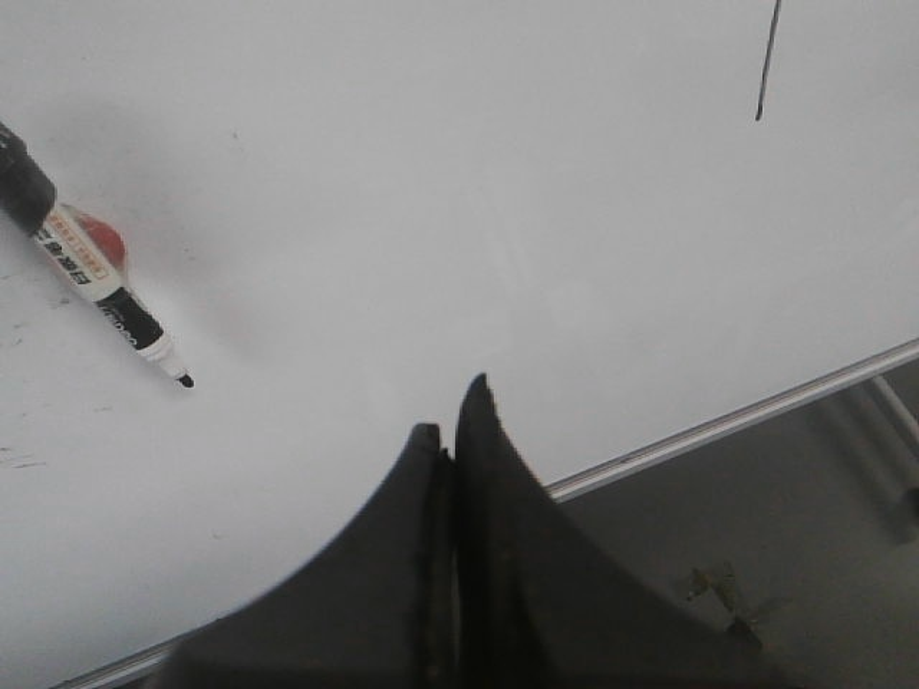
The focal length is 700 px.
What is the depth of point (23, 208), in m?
0.26
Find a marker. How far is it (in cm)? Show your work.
Position in the image: (81, 244)
Edges: (66, 281), (118, 235)
Apparent span = sqrt((118 - 66)**2 + (281 - 235)**2) = 69 px
Physical span ~ 2.9 cm
Distance = focal length * physical span / apparent span = 700 * 2.9 / 69 = 29.4 cm
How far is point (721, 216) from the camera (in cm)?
39.9
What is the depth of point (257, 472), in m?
0.38
